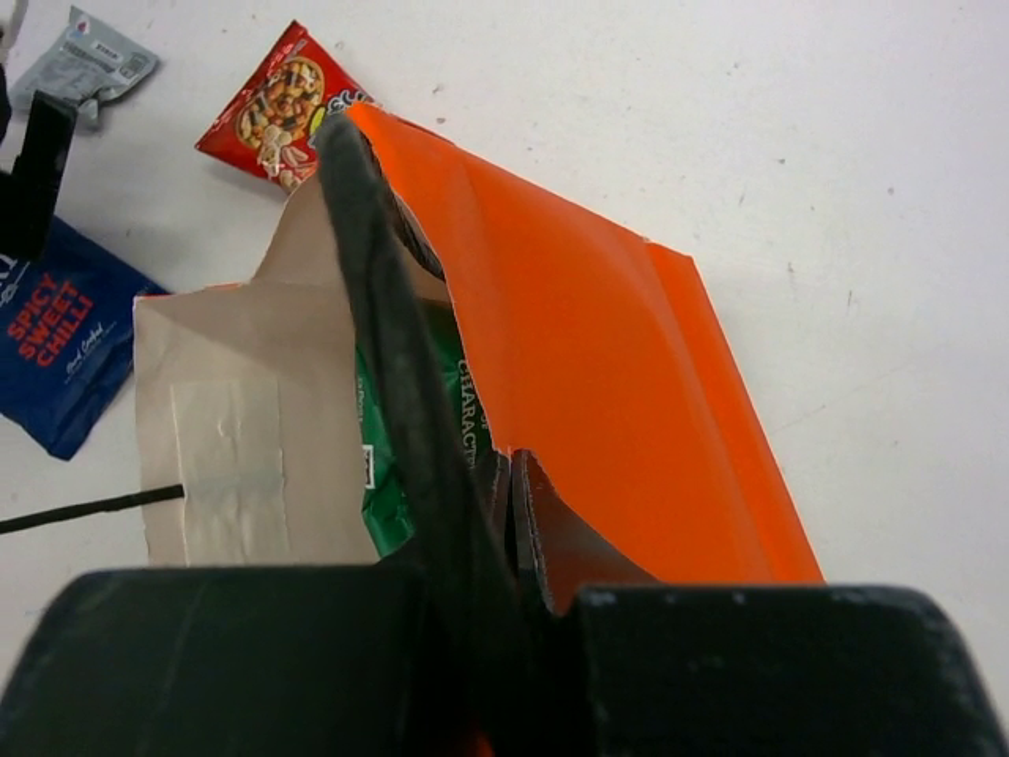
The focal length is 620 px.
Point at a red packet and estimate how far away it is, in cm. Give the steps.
Location: (260, 134)
Opposite edges: (244, 171), (331, 59)
Size in pixels = sqrt((331 - 244)^2 + (171 - 59)^2) = 142 px
Real size ≈ 10.0 cm
Distance from the camera = focal length * real size / size in pixels = 620 * 10.0 / 142 = 43.7 cm
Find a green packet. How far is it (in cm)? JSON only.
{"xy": [387, 516], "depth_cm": 19.9}
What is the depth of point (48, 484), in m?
0.424
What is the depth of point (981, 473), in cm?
38.2
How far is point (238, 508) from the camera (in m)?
0.207
